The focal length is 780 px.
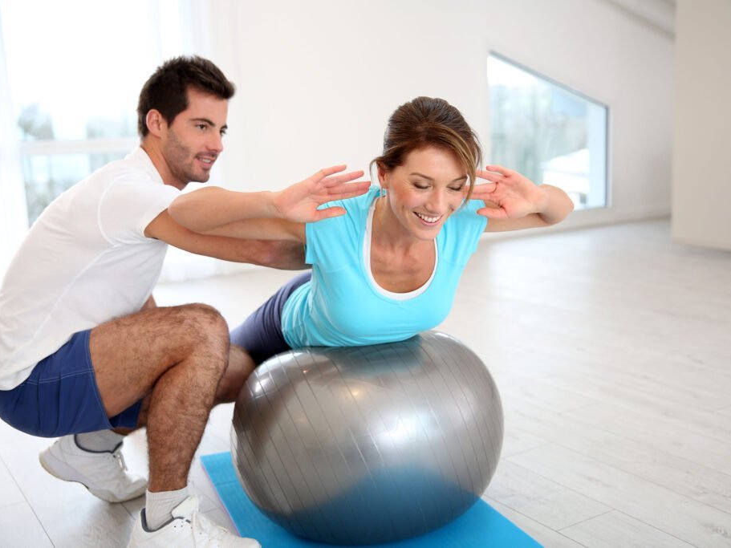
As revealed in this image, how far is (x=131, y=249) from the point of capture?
1.84 metres

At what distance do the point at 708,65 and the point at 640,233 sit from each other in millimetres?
1810

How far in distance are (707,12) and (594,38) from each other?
2159 mm

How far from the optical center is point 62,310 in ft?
5.94

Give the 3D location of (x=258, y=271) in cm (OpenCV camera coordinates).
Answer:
(-75, -2, 549)

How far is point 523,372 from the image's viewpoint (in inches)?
117

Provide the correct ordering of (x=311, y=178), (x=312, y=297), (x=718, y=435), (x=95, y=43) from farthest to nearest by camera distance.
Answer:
(x=95, y=43) → (x=718, y=435) → (x=312, y=297) → (x=311, y=178)

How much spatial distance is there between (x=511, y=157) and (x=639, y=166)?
4.63ft

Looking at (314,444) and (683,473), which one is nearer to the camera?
(314,444)

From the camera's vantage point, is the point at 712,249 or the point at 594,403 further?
the point at 712,249

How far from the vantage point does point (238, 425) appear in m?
1.76

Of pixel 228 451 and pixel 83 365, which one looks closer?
pixel 83 365

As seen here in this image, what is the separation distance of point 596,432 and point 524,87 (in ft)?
16.3

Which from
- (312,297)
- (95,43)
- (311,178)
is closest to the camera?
(311,178)

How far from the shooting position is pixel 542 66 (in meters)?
6.69

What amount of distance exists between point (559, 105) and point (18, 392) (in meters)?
6.11

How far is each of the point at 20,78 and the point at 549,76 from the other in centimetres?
421

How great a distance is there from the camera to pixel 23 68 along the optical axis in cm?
485

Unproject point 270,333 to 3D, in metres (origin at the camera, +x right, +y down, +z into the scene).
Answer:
(-0.25, 0.16, 2.11)

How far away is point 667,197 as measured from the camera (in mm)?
7597

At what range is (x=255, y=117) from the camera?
5453mm

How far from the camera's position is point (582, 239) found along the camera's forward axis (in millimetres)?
6262

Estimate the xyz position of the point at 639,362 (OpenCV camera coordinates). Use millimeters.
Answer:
(1067, 343, 3011)
